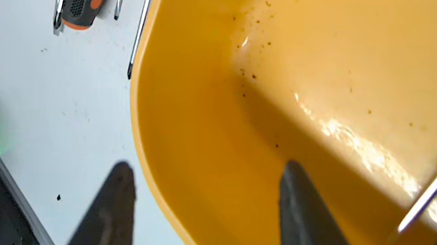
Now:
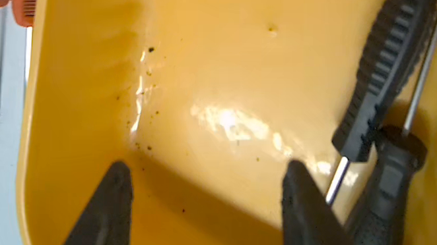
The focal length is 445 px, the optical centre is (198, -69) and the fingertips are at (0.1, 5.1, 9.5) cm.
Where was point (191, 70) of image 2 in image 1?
[314, 7]
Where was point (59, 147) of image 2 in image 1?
[170, 54]
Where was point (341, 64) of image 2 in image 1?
out of view
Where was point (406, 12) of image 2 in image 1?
out of view
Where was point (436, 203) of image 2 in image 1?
out of view
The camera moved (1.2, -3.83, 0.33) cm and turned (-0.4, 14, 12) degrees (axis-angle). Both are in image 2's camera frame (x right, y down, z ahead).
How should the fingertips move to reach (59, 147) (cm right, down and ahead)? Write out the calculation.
Match in image 1: (170, 54)
Lens distortion: small, but non-square pixels can throw off triangulation
Depth by eye ≈ 19.7 cm
Right of the camera ≈ -6.2 cm
Down from the camera ≈ 9.0 cm
Offset = (right, down, depth) - fingertips = (-6.2, 9.0, 19.7) - (0.1, 5.1, 9.5) = (-6.3, 3.9, 10.2) cm
Between the fingers? no
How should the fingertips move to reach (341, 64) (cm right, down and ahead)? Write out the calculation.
Match in image 1: out of view, so can't triangulate
Depth by eye ≈ 19.0 cm
Right of the camera ≈ 6.1 cm
Down from the camera ≈ 5.3 cm
Offset = (right, down, depth) - fingertips = (6.1, 5.3, 19.0) - (0.1, 5.1, 9.5) = (6.0, 0.2, 9.5) cm
Between the fingers? no
